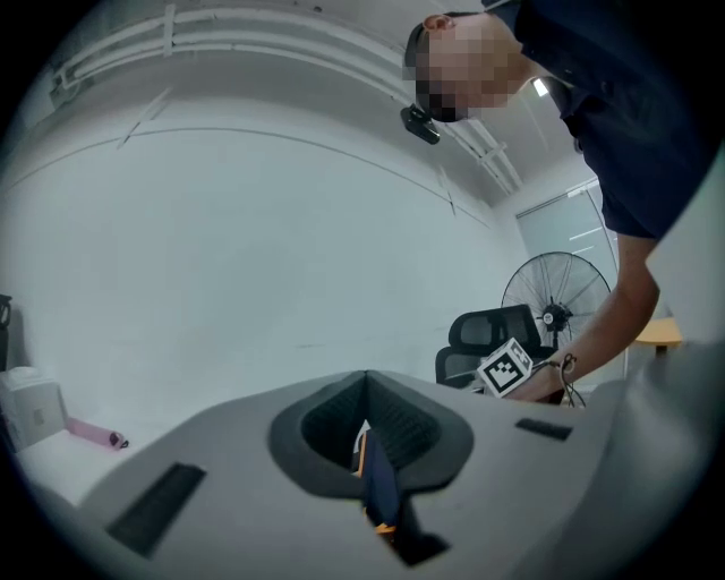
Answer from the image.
Work out how far pixel (310, 258) is from the camera's viewpoint. In cm, please. 67.5 cm
From where this photo was taken, how far away is pixel (377, 247)? In cm, please. 85.6 cm
Which of pixel (476, 303) or pixel (360, 346) is the shorter distance from the camera? pixel (360, 346)
Pixel (236, 180) — depth? In cm, please. 57.5 cm
Say which is nearer to the lens: pixel (346, 136) or pixel (245, 151). pixel (245, 151)
Between pixel (377, 247) and pixel (346, 136), what's the distance? In cm, please. 87.6 cm
